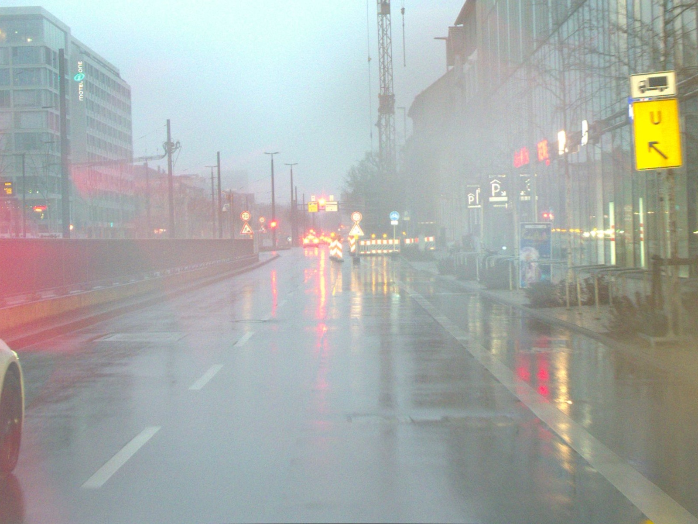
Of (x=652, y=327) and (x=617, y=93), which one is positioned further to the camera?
(x=652, y=327)

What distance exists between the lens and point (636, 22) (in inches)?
761

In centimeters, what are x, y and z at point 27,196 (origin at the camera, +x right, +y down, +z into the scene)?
(-1303, -264, 6046)

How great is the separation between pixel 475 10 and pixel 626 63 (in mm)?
2080

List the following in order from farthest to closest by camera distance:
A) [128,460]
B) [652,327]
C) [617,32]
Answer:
1. [652,327]
2. [617,32]
3. [128,460]

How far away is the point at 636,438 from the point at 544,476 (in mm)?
1297

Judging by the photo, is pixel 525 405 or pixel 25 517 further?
pixel 525 405

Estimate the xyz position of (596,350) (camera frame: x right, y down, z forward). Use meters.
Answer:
(3.24, 1.15, 19.59)

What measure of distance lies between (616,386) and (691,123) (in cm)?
354

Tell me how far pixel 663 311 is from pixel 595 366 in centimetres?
274

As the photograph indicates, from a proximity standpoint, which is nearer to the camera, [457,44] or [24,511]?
[24,511]

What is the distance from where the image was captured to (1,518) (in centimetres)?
775

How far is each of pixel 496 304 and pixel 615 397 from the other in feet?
6.44

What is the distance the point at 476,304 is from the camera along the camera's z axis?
1984 centimetres

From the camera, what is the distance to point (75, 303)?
26.0 meters

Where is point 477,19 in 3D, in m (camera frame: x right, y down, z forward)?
(1.68, -3.16, 19.66)

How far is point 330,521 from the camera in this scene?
778 centimetres

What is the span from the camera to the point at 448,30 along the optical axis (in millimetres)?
19753

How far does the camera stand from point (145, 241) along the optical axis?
117 feet

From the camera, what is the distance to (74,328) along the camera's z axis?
2368 centimetres

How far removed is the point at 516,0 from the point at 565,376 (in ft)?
16.1

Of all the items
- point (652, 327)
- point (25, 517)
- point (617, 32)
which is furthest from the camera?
point (652, 327)

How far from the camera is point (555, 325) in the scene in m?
19.6
